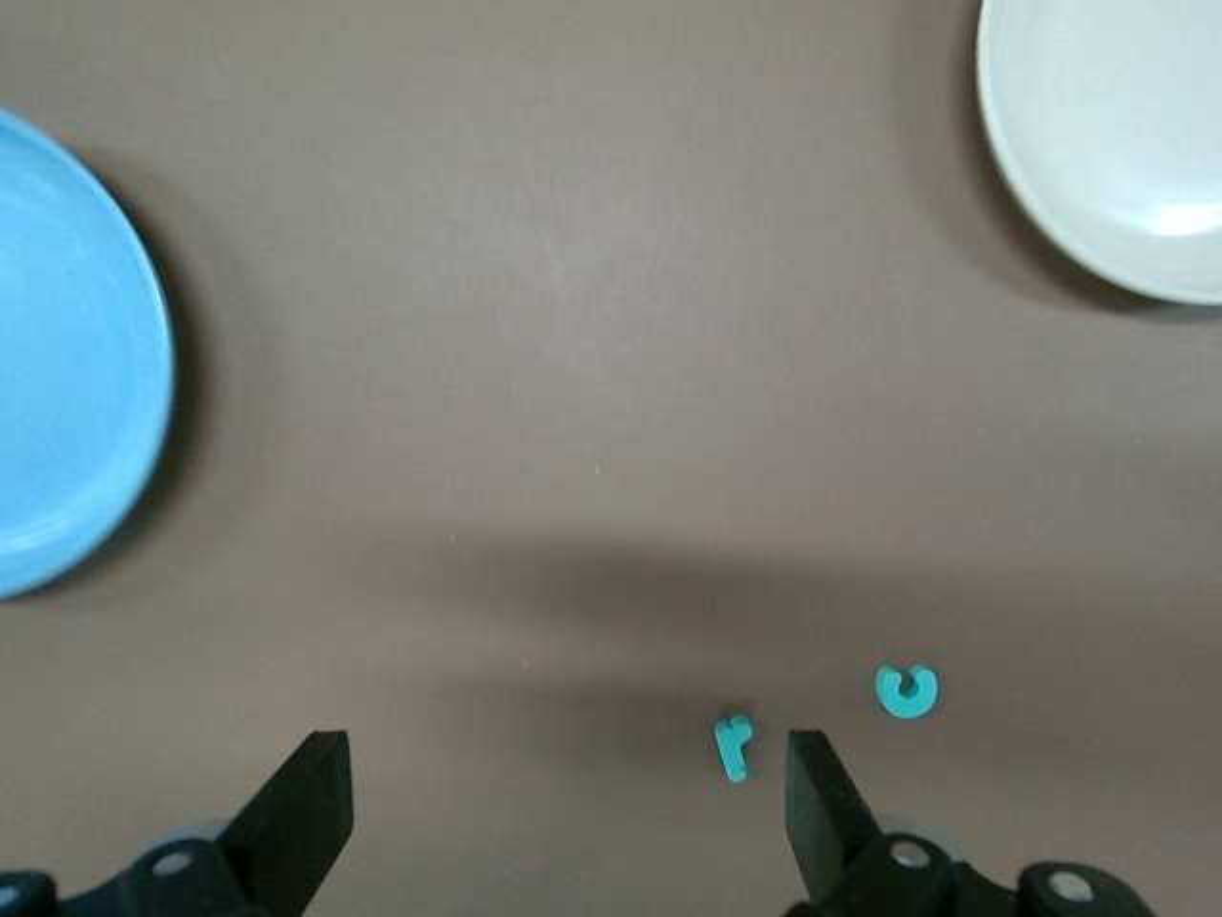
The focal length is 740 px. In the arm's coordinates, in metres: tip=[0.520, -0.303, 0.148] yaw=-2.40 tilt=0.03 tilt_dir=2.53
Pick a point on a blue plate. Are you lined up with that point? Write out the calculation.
Blue plate: at (86, 342)
Going straight down, the gripper lands at: (590, 566)
Error right in the picture ≈ -0.207 m
Error up in the picture ≈ 0.100 m
Picture right, in the arm's axes = (cos(yaw), sin(yaw)) = (cos(-2.40), sin(-2.40)) = (-0.737, -0.675)
Picture up, in the arm's axes = (-sin(yaw), cos(yaw)) = (0.675, -0.737)
Move = error right × picture right + error up × picture up = -0.207 × (-0.737, -0.675) + 0.100 × (0.675, -0.737) = (0.220, 0.066) m
Target = tip + move = (0.520, -0.303) + (0.220, 0.066) = (0.740, -0.237) m
Distance to move = √(0.220² + 0.066²) = 0.230 m
Lined up (within 0.02 m)? 0.230 ≥ 0.02, so no
